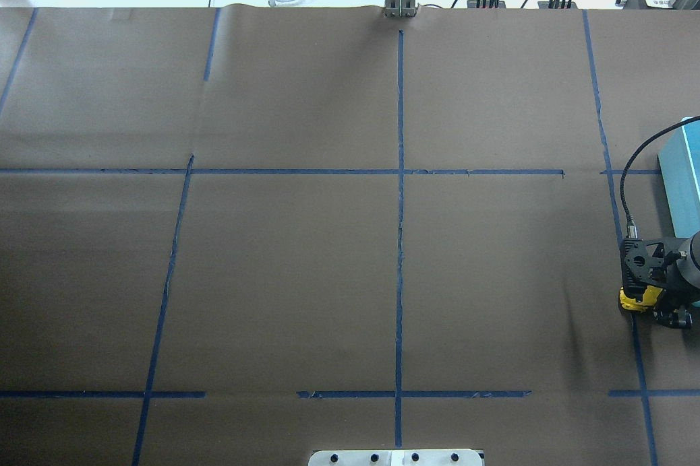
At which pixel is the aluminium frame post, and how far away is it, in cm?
(400, 1), 99.3 cm
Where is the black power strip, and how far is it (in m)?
(562, 1), 1.131 m
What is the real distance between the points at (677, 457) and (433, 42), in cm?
88.5
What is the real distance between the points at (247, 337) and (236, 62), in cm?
56.3
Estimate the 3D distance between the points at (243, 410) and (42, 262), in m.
0.449
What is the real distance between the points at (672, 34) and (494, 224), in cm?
61.0
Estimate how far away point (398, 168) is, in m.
0.899
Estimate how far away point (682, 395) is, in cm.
76.0
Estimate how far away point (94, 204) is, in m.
0.864
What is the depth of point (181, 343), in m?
0.782
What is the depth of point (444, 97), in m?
0.963
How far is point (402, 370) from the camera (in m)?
0.770
